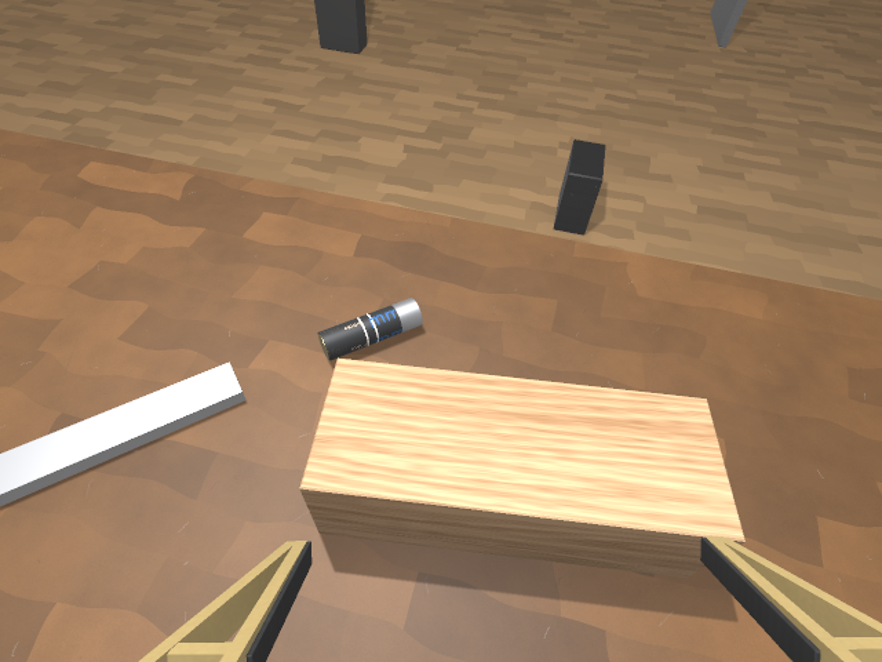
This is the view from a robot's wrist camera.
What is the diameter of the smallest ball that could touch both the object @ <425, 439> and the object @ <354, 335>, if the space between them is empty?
4.1 centimetres.
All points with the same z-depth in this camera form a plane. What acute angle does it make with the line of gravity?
51 degrees.
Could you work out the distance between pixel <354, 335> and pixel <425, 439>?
11.7 centimetres.
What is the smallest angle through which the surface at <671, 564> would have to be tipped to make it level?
90 degrees.
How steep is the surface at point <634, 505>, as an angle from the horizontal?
0 degrees.
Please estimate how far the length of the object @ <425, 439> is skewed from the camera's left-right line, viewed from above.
6 degrees.
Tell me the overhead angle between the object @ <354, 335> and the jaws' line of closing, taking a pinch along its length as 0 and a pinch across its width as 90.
29 degrees.
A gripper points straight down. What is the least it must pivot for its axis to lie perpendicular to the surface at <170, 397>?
0 degrees.
